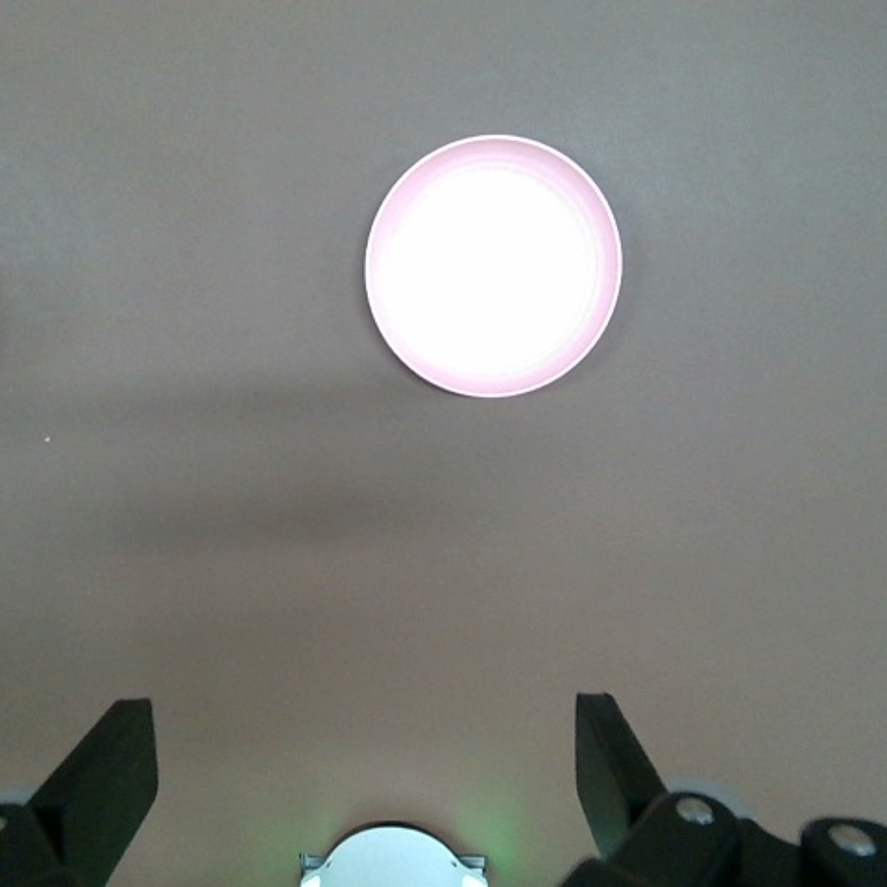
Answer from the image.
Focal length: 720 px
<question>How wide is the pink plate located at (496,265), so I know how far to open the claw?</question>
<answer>19.8 cm, roughly.</answer>
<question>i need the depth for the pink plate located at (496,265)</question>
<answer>Depth: 55.9 cm.</answer>
